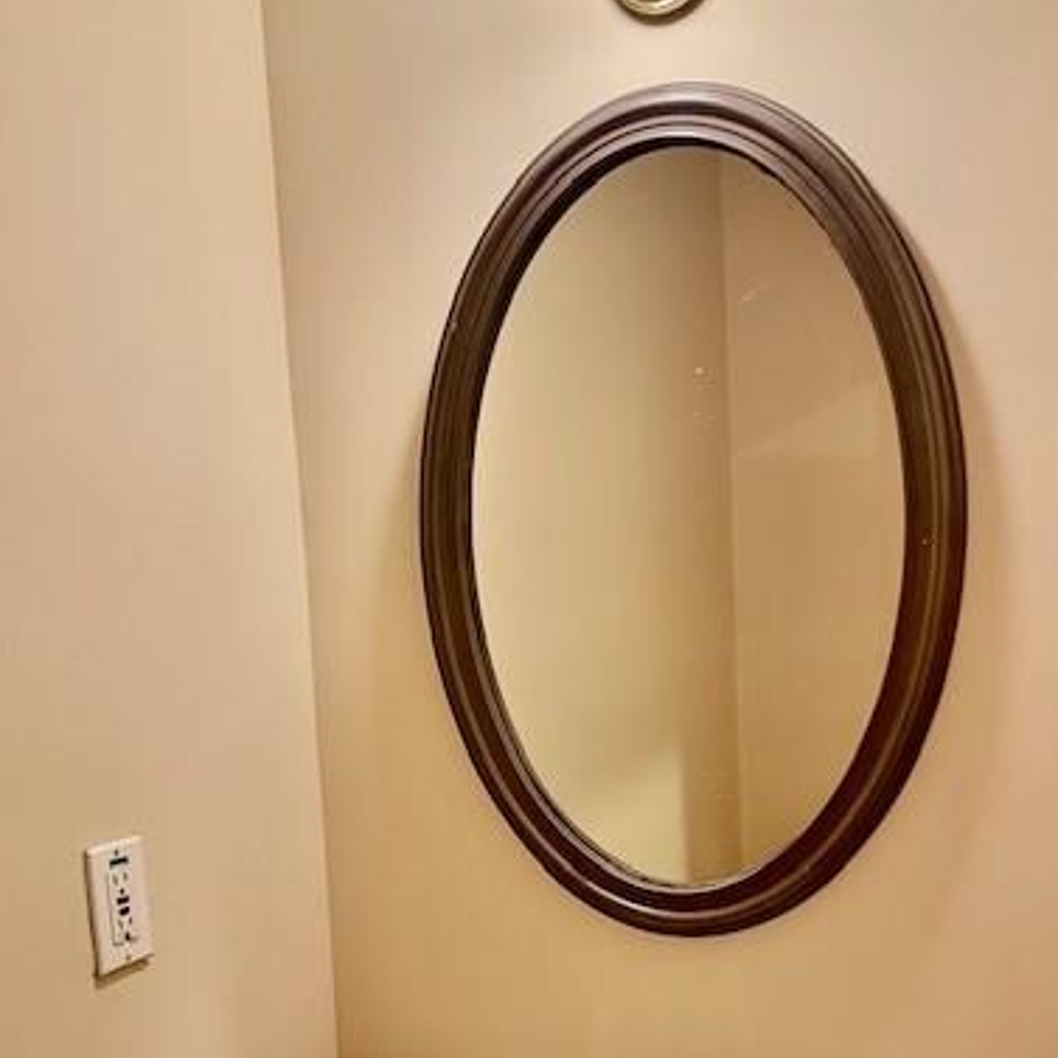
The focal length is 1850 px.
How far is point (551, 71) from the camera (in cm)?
163.2
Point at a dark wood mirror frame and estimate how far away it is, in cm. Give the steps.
Location: (919, 464)
Edge pixels: (700, 85), (700, 935)
Span in pixels = 935 − 85 = 850 px
Real span ≈ 73.0 cm
Distance = focal length × real span ÷ span in pixels = 1850 × 73.0 ÷ 850 = 158.9 cm
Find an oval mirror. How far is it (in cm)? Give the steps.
Location: (691, 509)
Edge pixels: (691, 88), (691, 930)
Span in pixels = 930 − 88 = 842 px
Real span ≈ 74.2 cm
Distance = focal length × real span ÷ span in pixels = 1850 × 74.2 ÷ 842 = 163.0 cm
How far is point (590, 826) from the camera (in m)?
1.696
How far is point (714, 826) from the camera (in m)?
1.643
